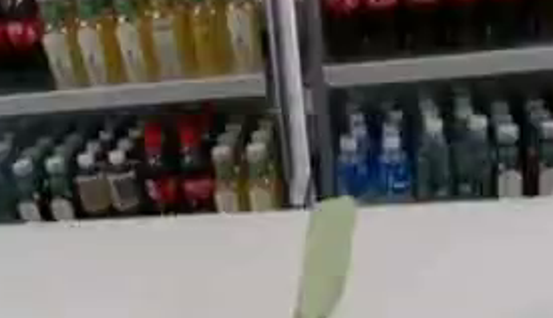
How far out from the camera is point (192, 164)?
1.34 metres

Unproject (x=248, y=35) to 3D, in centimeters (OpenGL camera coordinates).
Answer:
(-5.1, 22.5, -124.9)

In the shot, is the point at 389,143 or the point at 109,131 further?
the point at 109,131

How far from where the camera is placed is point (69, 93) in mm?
1296

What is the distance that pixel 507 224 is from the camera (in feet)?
1.69

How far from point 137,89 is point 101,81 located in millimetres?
89

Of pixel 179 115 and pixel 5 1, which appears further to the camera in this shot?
pixel 179 115

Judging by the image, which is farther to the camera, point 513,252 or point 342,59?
point 342,59

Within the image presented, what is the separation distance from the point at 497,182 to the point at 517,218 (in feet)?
2.56

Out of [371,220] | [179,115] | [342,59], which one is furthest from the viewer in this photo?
[179,115]

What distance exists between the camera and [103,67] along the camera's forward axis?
130.6cm

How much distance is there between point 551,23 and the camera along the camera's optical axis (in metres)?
1.19

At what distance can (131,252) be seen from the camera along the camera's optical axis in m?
0.55

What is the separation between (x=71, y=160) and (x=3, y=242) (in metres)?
0.86

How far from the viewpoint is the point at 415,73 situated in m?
1.20

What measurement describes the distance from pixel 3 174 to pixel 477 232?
3.818 feet

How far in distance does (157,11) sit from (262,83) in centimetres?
23.7

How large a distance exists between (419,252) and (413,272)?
29 mm

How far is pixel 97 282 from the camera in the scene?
1.678ft

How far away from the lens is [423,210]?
1.815 ft

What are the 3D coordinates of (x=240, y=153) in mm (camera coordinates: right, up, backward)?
(-74, 8, -1384)

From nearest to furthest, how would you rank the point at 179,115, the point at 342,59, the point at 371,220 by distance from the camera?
the point at 371,220, the point at 342,59, the point at 179,115

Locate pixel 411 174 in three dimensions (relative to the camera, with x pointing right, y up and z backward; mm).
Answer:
(267, -31, -1313)
